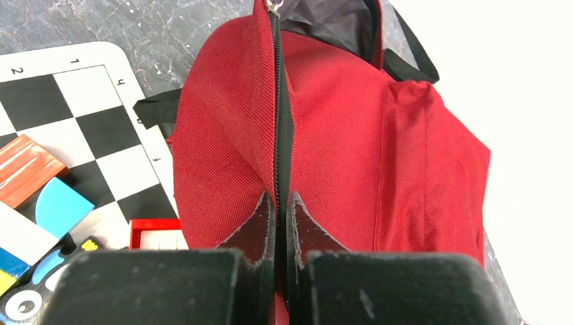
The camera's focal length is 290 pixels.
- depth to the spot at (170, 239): 25.4 cm
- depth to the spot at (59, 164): 19.8 cm
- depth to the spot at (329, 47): 26.2 cm
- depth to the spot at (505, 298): 54.4 cm
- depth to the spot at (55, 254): 20.0 cm
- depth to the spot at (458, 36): 46.9 cm
